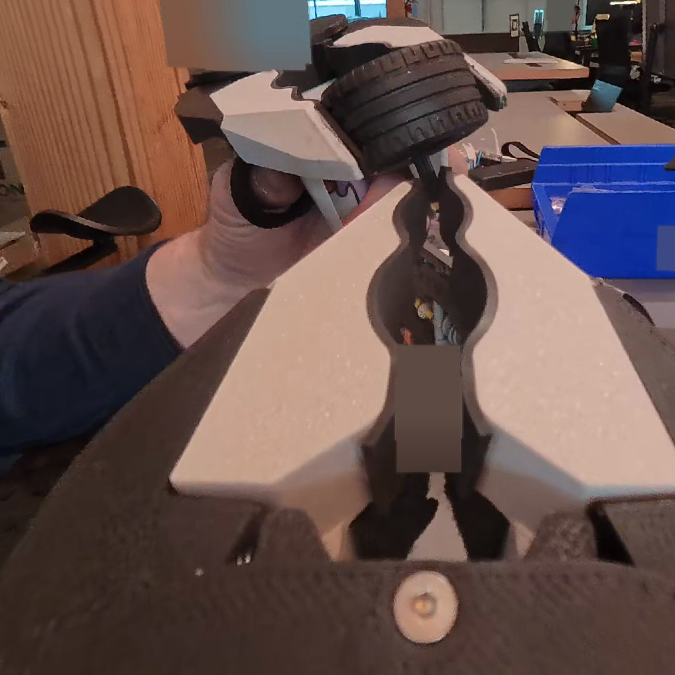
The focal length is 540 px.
Q1. Which object, pixel [541, 96] or pixel [566, 225], has more distance to the camera?
A1. Pixel [541, 96] is further away.

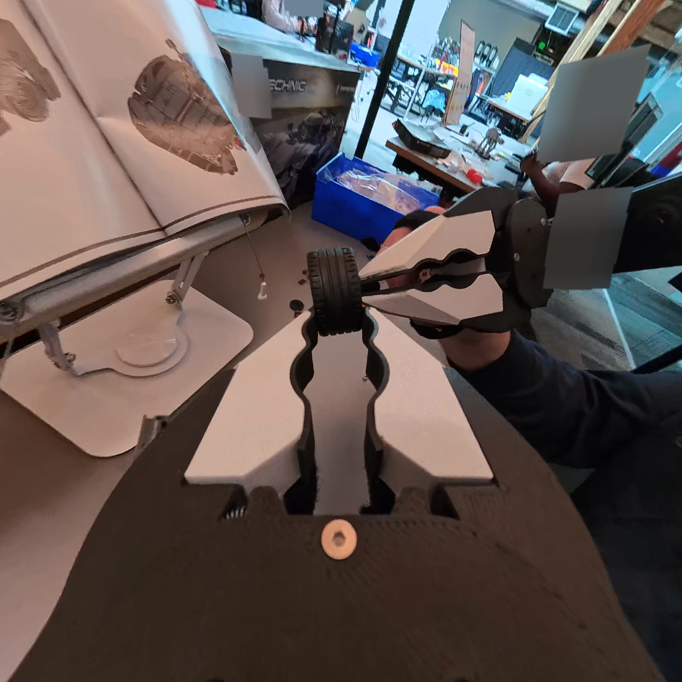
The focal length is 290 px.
Q2. Which object, the black wheel at [335, 290] or pixel [84, 275], has more distance to the camera?
A2. Pixel [84, 275] is further away.

